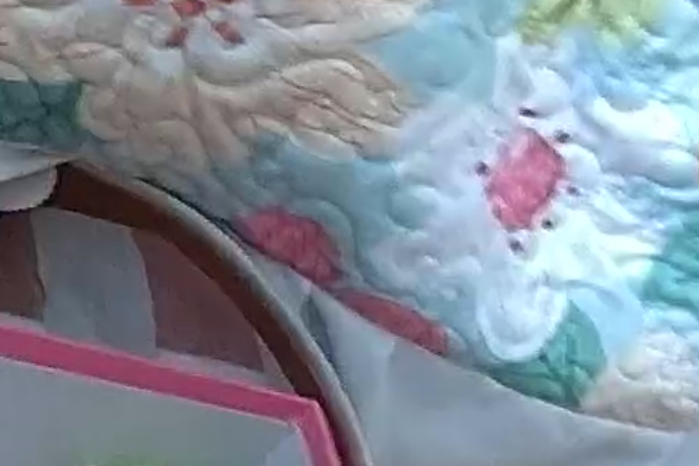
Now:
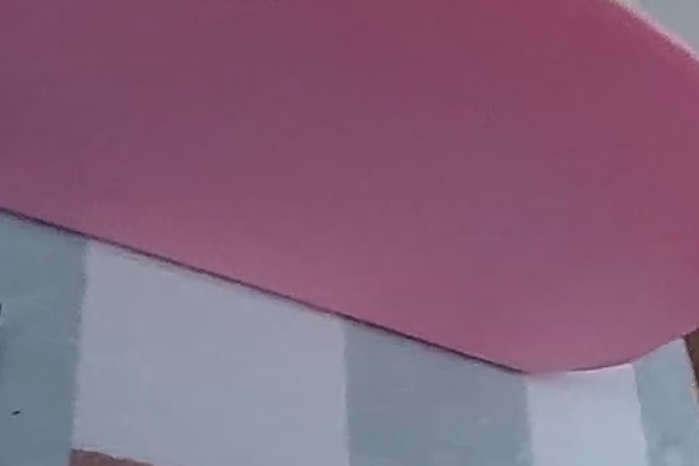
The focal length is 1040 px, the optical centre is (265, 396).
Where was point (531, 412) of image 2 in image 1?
out of view
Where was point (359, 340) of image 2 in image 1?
out of view
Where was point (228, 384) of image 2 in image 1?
out of view
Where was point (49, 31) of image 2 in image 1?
out of view
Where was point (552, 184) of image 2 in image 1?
out of view
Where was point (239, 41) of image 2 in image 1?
out of view
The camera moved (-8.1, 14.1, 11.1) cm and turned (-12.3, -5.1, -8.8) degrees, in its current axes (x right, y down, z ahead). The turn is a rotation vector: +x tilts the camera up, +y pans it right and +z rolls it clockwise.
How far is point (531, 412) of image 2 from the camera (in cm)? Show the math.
Match in image 1: out of view, so can't triangulate
Depth ≈ 28.3 cm
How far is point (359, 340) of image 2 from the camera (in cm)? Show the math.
Match in image 1: out of view, so can't triangulate
Depth ≈ 25.4 cm
